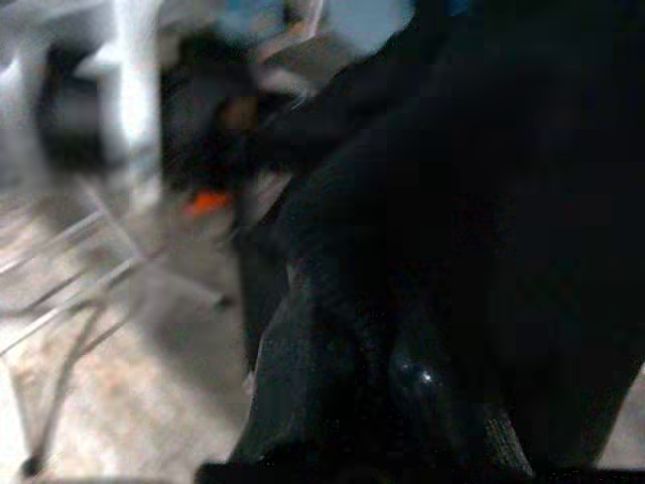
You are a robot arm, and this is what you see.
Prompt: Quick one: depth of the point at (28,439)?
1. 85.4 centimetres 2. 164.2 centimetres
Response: 1.

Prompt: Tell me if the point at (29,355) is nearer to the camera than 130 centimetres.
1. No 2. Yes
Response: 2.

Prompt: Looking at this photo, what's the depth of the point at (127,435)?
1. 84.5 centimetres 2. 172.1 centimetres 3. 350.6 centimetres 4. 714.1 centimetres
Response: 1.

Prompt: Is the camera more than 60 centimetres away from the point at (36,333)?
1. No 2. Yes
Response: 2.

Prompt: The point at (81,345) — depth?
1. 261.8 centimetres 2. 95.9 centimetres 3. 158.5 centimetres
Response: 2.

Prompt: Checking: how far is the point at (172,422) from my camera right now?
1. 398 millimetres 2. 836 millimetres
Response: 2.

